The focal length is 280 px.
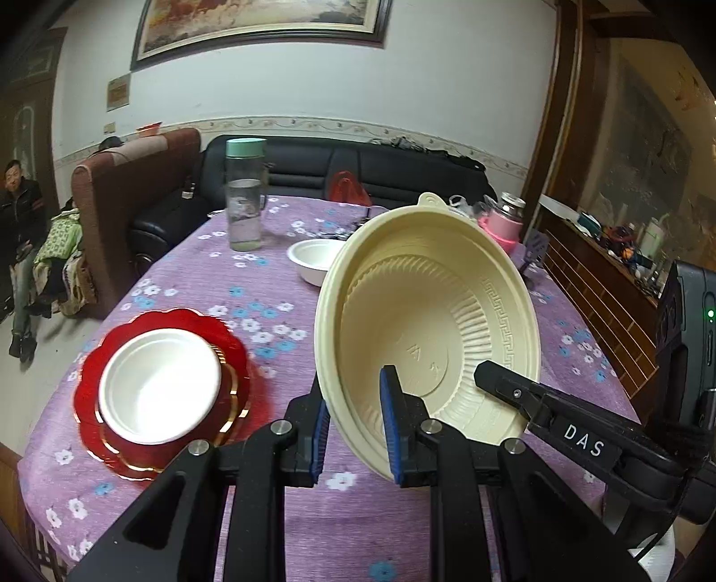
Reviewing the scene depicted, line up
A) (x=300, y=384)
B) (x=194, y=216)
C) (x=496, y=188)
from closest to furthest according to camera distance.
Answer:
(x=300, y=384)
(x=194, y=216)
(x=496, y=188)

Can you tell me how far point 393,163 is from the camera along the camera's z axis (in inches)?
56.58

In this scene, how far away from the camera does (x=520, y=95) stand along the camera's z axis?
124.8cm

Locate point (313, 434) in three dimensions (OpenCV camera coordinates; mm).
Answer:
(-14, 41, 76)

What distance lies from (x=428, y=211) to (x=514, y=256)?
2.226 feet

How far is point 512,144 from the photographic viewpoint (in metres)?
1.492

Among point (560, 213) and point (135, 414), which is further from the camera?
point (560, 213)

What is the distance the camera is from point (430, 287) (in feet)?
0.560

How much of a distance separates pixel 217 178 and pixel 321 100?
2.621ft

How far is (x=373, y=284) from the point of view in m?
0.151

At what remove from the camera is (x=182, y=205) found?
3.965 feet

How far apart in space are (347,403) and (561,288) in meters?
1.395

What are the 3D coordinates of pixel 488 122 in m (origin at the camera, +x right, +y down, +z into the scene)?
(0.887, -1.206, 1.415)

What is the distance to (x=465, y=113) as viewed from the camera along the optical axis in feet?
4.567

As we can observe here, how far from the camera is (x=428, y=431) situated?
0.075m

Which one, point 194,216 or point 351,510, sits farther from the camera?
point 194,216

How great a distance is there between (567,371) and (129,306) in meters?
0.701

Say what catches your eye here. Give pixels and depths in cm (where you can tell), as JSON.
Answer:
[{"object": "purple flowered tablecloth", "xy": [278, 286], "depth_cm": 41.2}, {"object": "red scalloped gold-trimmed plate", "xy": [103, 430]}]
